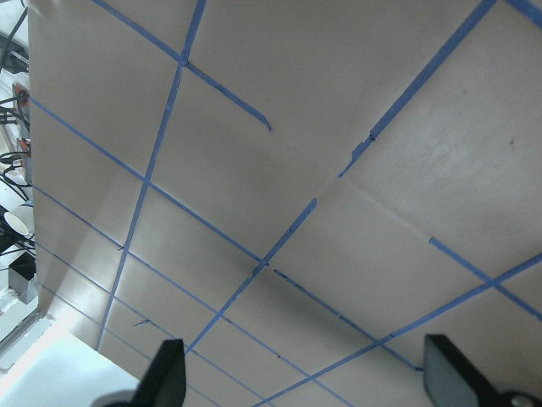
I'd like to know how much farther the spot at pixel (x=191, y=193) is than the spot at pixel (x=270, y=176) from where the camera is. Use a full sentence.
The extra depth of the spot at pixel (x=191, y=193) over the spot at pixel (x=270, y=176) is 8.9 cm.
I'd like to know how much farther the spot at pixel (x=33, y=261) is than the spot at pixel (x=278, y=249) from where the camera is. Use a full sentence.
The extra depth of the spot at pixel (x=33, y=261) over the spot at pixel (x=278, y=249) is 60.3 cm.
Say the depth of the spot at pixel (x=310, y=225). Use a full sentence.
In camera coordinates, the spot at pixel (x=310, y=225) has a depth of 56.9 cm.
